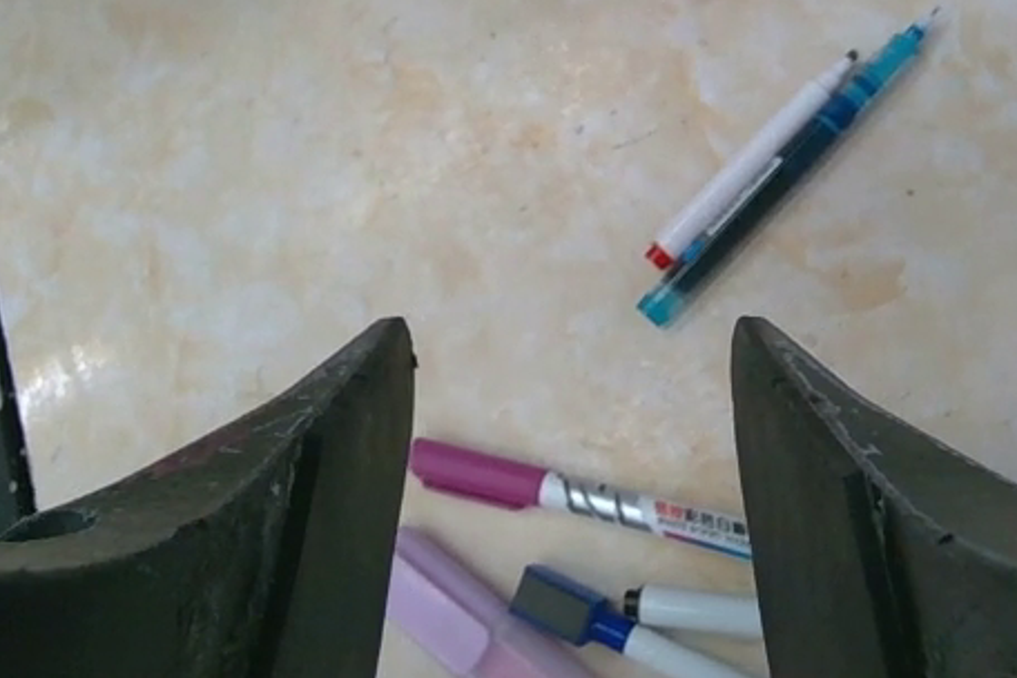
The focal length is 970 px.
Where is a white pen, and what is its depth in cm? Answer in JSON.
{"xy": [746, 166], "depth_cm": 28.7}
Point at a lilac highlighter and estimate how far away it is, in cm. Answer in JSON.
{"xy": [496, 652], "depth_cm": 25.6}
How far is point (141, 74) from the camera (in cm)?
36.4
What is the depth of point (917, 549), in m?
0.070
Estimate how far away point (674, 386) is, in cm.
27.7
